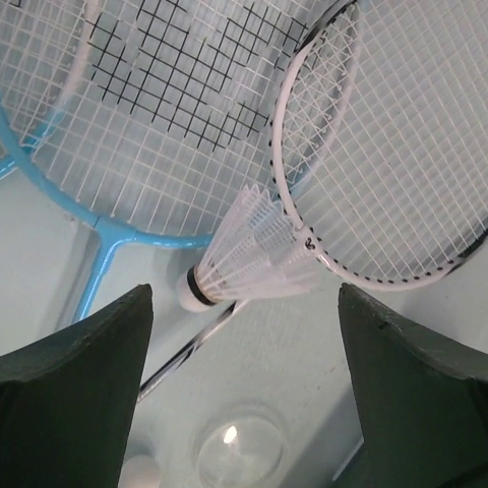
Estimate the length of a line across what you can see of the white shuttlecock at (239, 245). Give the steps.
True span ≈ 5.1 cm
Edges: (232, 203), (249, 299)
Apparent span = √((249 - 232)² + (299 - 203)²) = 97 px
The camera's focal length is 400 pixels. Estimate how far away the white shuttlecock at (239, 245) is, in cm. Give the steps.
Distance = focal length × true span / apparent span = 400 × 5.1 / 97 = 21.0 cm
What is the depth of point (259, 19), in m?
0.224
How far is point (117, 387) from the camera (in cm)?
10.8
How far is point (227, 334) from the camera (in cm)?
25.8
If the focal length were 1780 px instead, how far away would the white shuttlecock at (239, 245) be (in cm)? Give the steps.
Distance = focal length × true span / apparent span = 1780 × 5.1 / 97 = 93.6 cm
